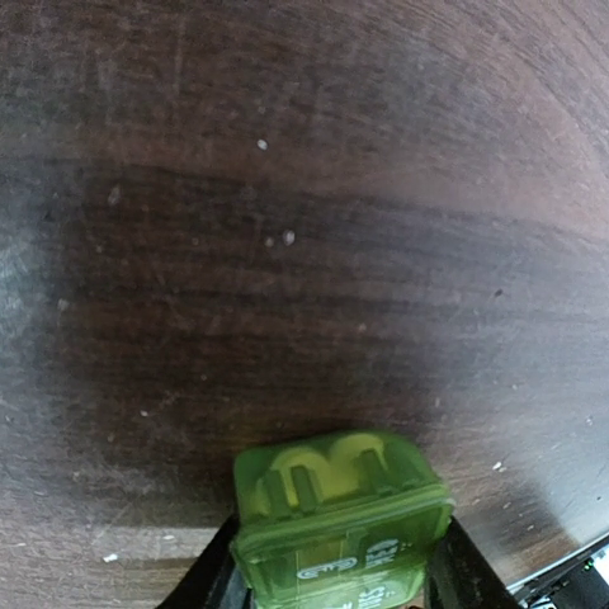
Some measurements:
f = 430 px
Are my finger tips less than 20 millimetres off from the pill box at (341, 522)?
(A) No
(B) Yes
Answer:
A
